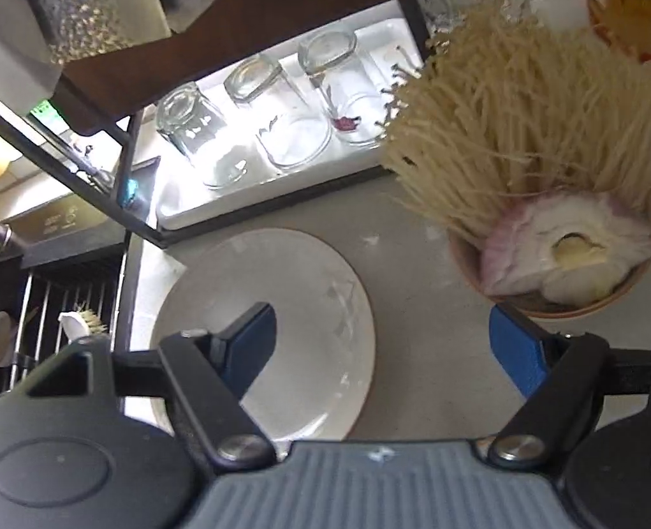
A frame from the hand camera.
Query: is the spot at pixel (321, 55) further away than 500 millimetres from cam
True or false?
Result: False
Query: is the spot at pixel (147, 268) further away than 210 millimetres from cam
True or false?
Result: True
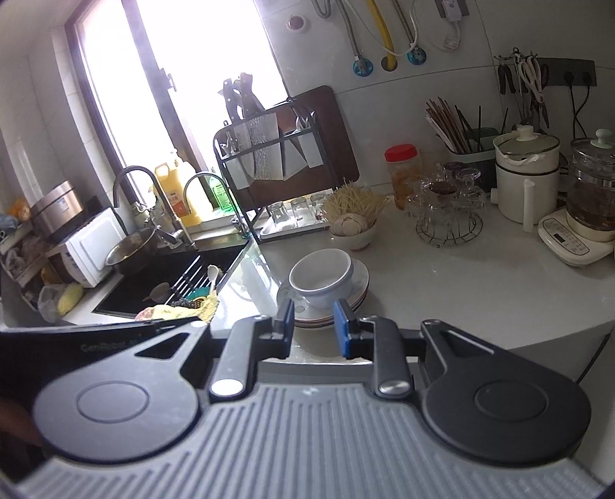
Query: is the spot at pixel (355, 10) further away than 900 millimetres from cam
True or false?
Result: False
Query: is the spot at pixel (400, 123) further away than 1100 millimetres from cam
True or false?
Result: False
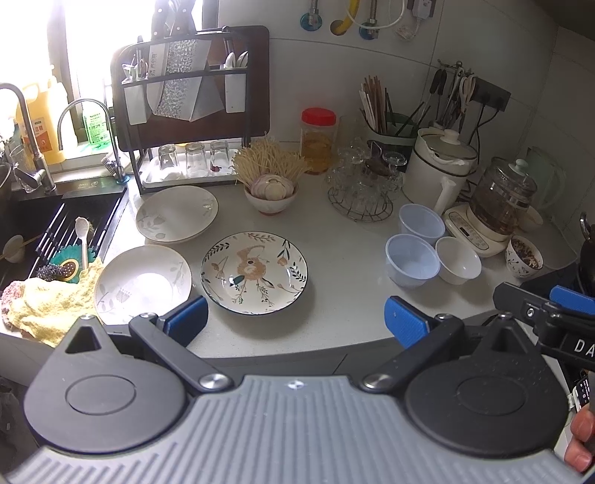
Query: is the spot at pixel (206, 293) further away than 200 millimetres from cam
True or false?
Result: True
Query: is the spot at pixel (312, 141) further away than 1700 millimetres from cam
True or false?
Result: False
